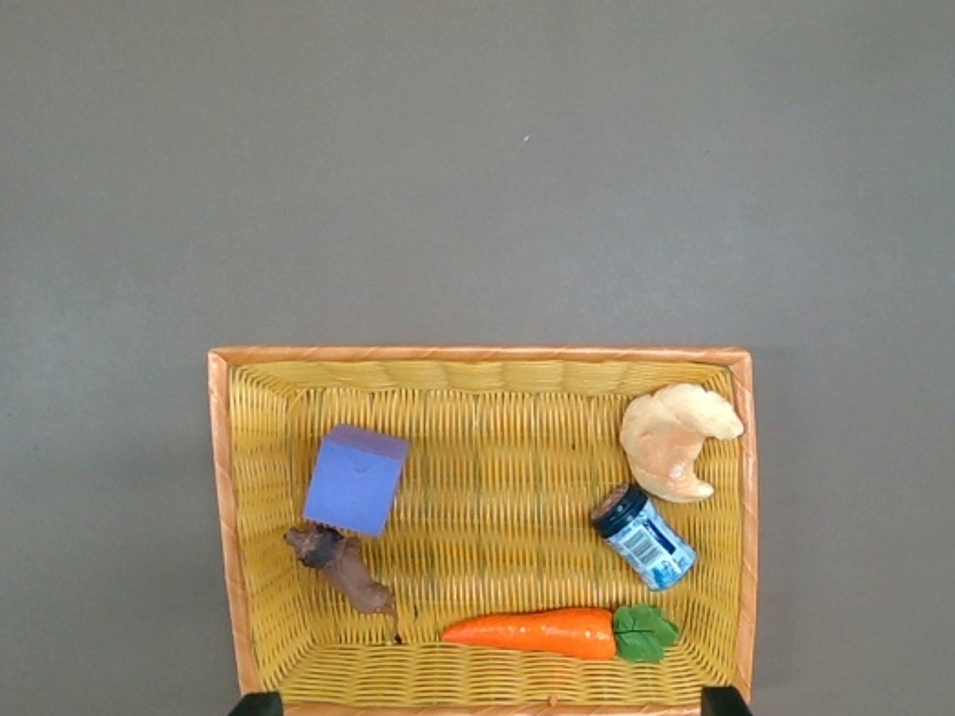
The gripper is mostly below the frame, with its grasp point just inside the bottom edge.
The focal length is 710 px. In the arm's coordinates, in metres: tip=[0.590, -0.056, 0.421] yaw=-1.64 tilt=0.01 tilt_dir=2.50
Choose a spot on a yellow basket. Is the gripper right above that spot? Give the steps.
Yellow basket: pixel (512, 428)
Where the gripper would land: (527, 451)
Gap right in the picture ≈ -0.011 m
Gap up in the picture ≈ 0.019 m
Picture right, in the arm's axes = (cos(yaw), sin(yaw)) = (cos(-1.64), sin(-1.64)) = (-0.069, -0.998)
Picture up, in the arm's axes = (-sin(yaw), cos(yaw)) = (0.998, -0.069)
Move = gap right * picture right + gap up * picture up = -0.011 * (-0.069, -0.998) + 0.019 * (0.998, -0.069) = (0.020, 0.010) m
Target = tip + move = (0.590, -0.056) + (0.020, 0.010) = (0.610, -0.046) m
Length of the move = sqrt(0.020^2 + 0.010^2) = 0.022 m
Lined up (within 0.02 m)? 0.022 >= 0.02, so no
